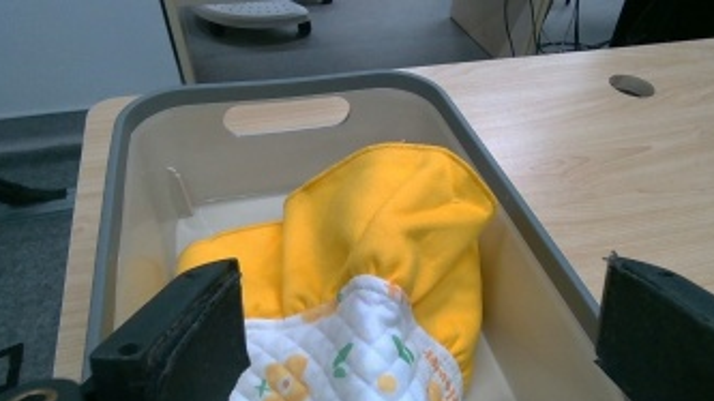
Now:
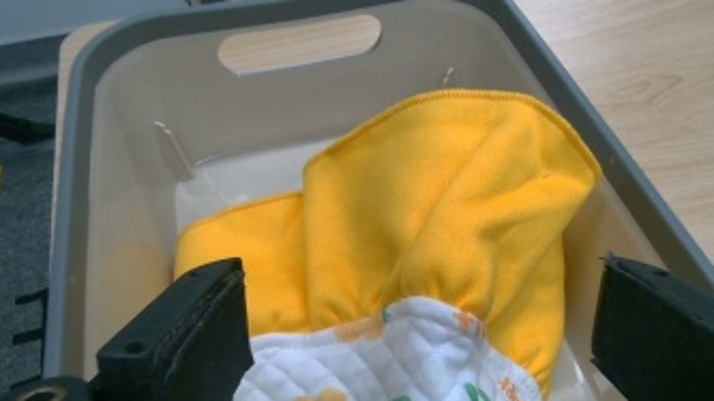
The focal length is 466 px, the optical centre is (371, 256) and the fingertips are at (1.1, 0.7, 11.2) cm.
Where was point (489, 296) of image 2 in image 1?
[412, 277]
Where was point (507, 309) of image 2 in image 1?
[429, 297]
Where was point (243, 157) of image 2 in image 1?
[235, 202]
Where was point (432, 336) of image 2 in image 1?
[370, 300]
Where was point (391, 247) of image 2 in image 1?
[345, 248]
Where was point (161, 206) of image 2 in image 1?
[166, 236]
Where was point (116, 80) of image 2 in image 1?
[146, 132]
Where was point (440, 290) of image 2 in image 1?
[376, 269]
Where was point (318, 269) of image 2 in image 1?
[291, 271]
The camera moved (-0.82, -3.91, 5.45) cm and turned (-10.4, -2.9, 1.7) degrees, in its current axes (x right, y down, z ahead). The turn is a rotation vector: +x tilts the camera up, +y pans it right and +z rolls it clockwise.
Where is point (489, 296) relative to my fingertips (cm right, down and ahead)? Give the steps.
Same point in image 1: (412, 277)
Lens distortion: small
Corrected for the turn = (412, 277) rotated by (10.4, 2.9, -1.7) degrees = (436, 190)
Parallax in y = 190 − 296 = -106 px
Pixels from centre = 190 − 256 = -66 px
Depth = (focal length × move down − pixels from centre × move ahead) / parallax = (466 × (-3.91) − (-66) × 5.45) / (-106) = (-1822.06 − (-359.7)) / (-106) = -1462.36 / (-106) = 13.8 cm
Right of the camera = (x − centre x) × depth / focal length = (489 − 371) × 13.8 / 466 = 3.5 cm
Down from the camera = (y − centre y) × depth / focal length = (296 − 256) × 13.8 / 466 = 1.2 cm
From the fingertips = (right, down, depth) − fingertips = (3.5, 1.2, 13.8) − (1.1, 0.7, 11.2) = (2.4, 0.5, 2.6) cm
Would the fingertips close on that exact spot? no
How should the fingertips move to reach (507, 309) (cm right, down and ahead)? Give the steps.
Same point in image 1: (429, 297)
Lens distortion: small
Corrected for the turn = (429, 297) rotated by (10.4, 2.9, -1.7) degrees = (453, 210)
Parallax in y = 210 − 309 = -99 px
Pixels from centre = 210 − 256 = -46 px
Depth = (focal length × move down − pixels from centre × move ahead) / parallax = (466 × (-3.91) − (-46) × 5.45) / (-99) = (-1822.06 − (-250.7)) / (-99) = -1571.36 / (-99) = 15.9 cm
Right of the camera = (x − centre x) × depth / focal length = (507 − 371) × 15.9 / 466 = 4.6 cm
Down from the camera = (y − centre y) × depth / focal length = (309 − 256) × 15.9 / 466 = 1.8 cm
From the fingertips = (right, down, depth) − fingertips = (4.6, 1.8, 15.9) − (1.1, 0.7, 11.2) = (3.5, 1.1, 4.7) cm
Would the fingertips close on that exact spot? no
